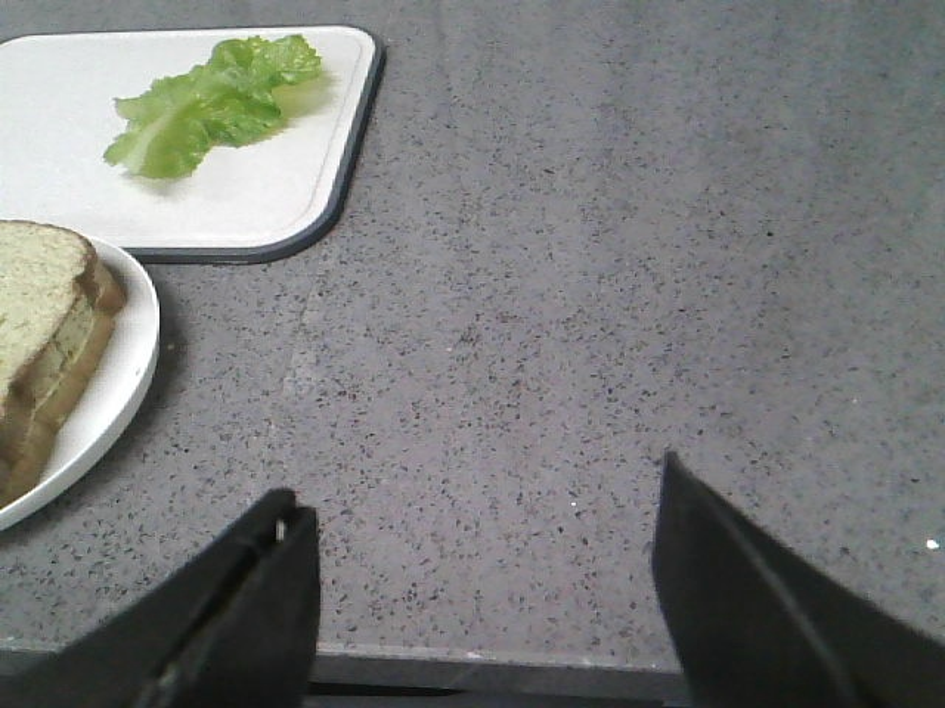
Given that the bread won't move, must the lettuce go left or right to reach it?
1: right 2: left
2: left
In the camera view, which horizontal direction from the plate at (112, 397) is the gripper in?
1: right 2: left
1: right
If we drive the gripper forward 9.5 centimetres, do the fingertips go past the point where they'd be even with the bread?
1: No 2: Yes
1: No
